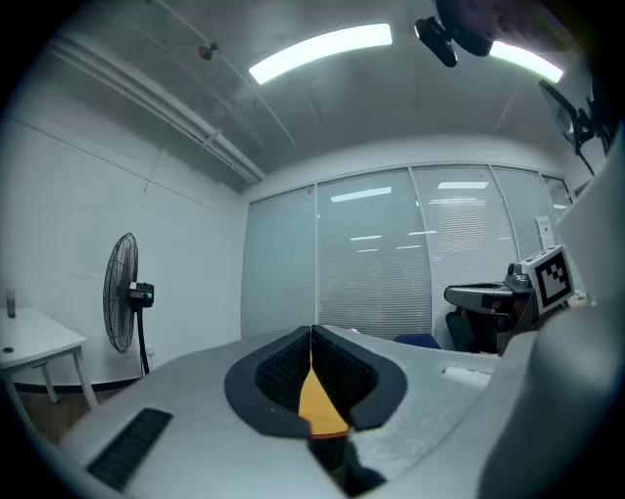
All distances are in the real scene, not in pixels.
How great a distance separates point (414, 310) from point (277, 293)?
1459 mm

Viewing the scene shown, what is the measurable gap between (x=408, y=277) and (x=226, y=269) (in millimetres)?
2245

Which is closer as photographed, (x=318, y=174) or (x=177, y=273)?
(x=177, y=273)

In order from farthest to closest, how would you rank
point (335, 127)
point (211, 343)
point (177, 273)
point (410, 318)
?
point (335, 127) → point (211, 343) → point (177, 273) → point (410, 318)

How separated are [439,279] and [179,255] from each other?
8.942 ft

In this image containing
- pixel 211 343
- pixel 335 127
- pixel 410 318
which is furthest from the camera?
pixel 335 127

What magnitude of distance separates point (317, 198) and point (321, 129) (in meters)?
1.229

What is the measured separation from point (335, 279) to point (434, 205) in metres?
1.274

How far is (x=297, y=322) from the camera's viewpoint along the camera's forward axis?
153.7 centimetres

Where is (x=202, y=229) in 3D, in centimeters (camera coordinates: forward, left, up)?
(168.6, 145.7, 26.8)

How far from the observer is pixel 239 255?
2.045 meters

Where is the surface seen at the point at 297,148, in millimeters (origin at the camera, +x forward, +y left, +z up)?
(2020, 229, 1567)

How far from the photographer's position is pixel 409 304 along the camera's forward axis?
1.172 meters

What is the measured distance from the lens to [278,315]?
1638 millimetres

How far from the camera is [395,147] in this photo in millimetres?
1483

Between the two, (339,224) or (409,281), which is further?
(339,224)

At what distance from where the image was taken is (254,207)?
2177 millimetres

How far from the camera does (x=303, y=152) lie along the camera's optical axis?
6.630ft

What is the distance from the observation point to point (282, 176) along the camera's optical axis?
81.33 inches

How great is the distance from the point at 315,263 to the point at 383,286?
72.2 cm

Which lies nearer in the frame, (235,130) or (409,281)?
(409,281)

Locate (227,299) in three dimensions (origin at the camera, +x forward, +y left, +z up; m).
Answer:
(1.872, 1.198, -0.718)

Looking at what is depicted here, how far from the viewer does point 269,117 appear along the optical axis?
192.6cm
